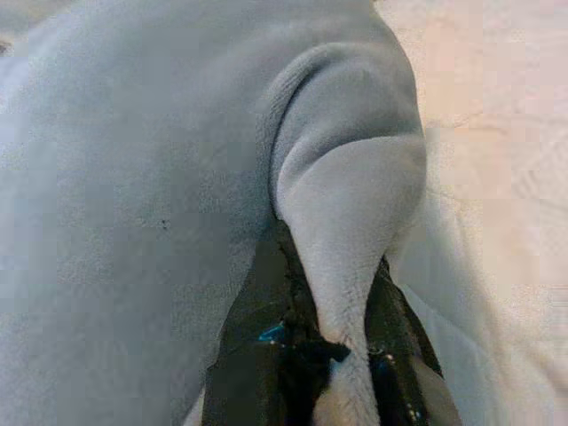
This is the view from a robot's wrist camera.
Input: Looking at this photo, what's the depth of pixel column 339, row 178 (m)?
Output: 0.080 m
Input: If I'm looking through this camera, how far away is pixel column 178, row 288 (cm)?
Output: 8.6 cm
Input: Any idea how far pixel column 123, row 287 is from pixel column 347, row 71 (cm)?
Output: 8.4 cm
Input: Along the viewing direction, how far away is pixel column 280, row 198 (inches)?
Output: 3.6 in
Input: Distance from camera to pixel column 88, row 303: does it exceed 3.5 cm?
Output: yes
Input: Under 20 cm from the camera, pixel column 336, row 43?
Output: yes
